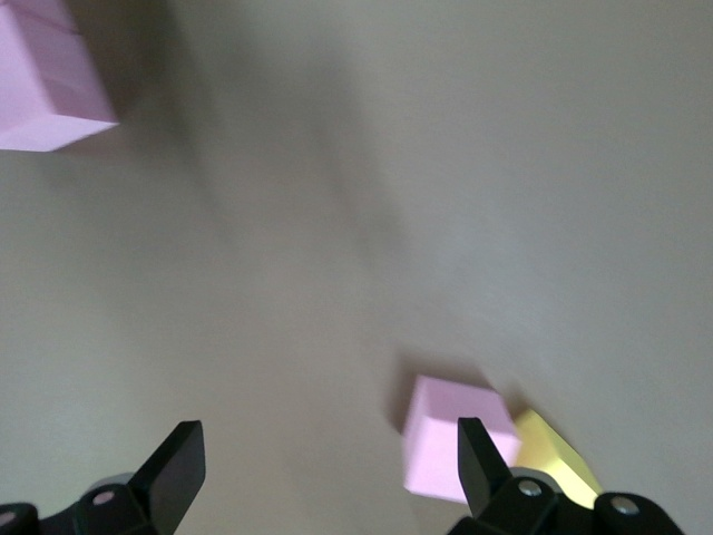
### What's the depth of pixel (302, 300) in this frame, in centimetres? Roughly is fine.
33

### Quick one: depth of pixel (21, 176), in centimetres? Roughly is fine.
33

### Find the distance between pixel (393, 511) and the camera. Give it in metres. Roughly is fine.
0.38

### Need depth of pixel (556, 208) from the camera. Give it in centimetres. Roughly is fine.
31

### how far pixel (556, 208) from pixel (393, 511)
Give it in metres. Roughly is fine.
0.29

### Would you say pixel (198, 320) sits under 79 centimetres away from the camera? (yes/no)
yes

